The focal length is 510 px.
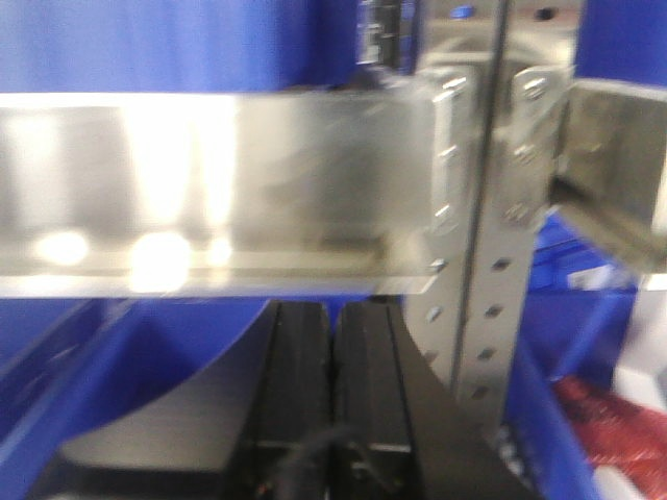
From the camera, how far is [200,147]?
255mm

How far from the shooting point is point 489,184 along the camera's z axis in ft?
1.170

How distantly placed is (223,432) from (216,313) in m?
0.872

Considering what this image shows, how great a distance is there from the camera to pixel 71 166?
265 mm

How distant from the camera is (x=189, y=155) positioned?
0.257 m

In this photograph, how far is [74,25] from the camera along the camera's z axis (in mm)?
270

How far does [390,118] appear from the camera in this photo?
218 millimetres

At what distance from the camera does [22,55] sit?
0.900ft

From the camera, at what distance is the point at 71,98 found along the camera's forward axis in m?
0.269

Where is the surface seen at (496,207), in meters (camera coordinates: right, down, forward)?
(0.125, -0.014, 0.368)

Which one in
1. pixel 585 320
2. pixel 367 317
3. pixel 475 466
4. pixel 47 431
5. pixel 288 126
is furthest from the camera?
pixel 585 320

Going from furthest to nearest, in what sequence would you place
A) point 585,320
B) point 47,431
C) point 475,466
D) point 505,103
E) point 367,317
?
point 585,320
point 47,431
point 505,103
point 367,317
point 475,466

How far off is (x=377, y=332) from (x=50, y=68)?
26.0 centimetres

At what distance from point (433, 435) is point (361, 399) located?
0.013 metres

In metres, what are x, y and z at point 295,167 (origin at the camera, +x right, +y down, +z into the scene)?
(-0.012, -0.028, 0.241)

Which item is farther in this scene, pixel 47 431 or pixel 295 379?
pixel 47 431

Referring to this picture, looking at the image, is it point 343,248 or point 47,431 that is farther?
point 47,431

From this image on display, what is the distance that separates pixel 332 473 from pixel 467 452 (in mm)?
19

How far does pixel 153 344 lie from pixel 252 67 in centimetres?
75.8

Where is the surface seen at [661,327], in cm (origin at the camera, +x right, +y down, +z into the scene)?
(56.8, 16.8, 86.7)

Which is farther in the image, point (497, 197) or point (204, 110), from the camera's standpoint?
point (497, 197)

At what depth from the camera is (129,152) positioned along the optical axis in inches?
10.13

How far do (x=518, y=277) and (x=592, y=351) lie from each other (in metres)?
0.622
